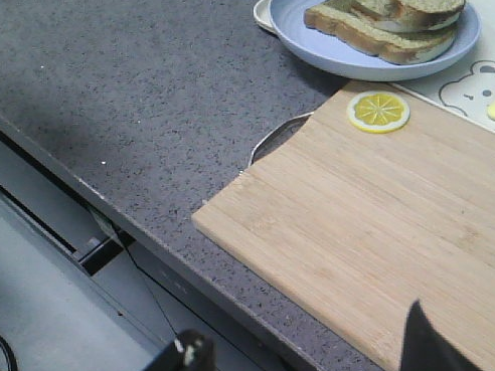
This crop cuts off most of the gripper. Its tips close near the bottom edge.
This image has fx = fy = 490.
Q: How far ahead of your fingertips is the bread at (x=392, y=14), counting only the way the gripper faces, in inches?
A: ~16.9 inches
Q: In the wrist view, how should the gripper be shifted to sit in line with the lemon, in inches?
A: right by 2.8 inches / up by 0.3 inches
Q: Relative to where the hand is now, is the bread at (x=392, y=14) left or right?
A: right
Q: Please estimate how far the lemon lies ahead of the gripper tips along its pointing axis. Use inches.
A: ~14.9 inches
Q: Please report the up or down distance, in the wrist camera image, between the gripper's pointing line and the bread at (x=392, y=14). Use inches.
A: up by 3.7 inches
